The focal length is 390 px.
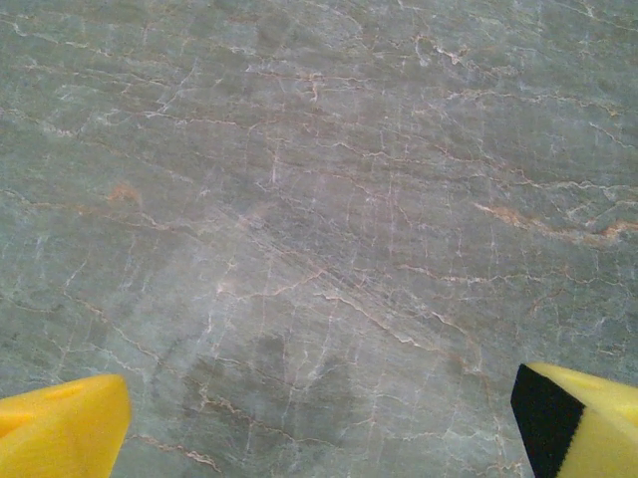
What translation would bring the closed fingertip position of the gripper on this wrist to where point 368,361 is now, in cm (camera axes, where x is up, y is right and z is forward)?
(-3.3, 2.9, 12.5)

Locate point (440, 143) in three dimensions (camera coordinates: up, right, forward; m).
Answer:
(0.065, 0.085, 0.265)

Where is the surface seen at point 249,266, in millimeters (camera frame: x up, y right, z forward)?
(-15, -37, 225)

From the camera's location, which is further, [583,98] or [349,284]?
[583,98]

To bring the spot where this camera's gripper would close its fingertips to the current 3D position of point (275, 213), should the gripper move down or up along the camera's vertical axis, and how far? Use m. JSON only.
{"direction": "up", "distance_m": 0.051}

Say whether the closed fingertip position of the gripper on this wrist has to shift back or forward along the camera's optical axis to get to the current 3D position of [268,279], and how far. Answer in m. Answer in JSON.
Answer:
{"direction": "forward", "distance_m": 0.131}

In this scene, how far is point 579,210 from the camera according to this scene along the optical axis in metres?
0.264

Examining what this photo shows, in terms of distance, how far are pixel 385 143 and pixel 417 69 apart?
68mm

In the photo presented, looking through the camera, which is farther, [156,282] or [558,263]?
[558,263]

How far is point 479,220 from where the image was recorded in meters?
0.252

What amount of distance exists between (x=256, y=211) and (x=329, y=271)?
0.184ft

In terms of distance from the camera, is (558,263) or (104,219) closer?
(104,219)

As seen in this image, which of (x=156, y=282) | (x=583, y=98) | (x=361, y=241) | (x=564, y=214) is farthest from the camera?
(x=583, y=98)

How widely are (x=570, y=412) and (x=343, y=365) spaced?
0.152m

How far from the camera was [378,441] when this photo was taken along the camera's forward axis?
207 millimetres

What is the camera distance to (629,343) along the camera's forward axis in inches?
9.49

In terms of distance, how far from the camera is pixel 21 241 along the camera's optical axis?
0.213 m

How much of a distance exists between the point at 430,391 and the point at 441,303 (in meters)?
0.051

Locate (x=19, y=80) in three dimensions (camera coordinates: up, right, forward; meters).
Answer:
(0.098, -0.181, 0.239)

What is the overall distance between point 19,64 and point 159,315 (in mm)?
183

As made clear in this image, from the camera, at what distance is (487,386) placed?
22.3cm

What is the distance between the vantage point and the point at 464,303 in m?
0.235

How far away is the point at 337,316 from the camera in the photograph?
0.223 meters

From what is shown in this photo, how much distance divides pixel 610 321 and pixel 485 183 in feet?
0.377

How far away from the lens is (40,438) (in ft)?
0.223

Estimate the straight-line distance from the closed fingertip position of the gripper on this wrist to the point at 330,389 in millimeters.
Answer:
127

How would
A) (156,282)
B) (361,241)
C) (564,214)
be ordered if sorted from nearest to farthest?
(156,282) → (361,241) → (564,214)
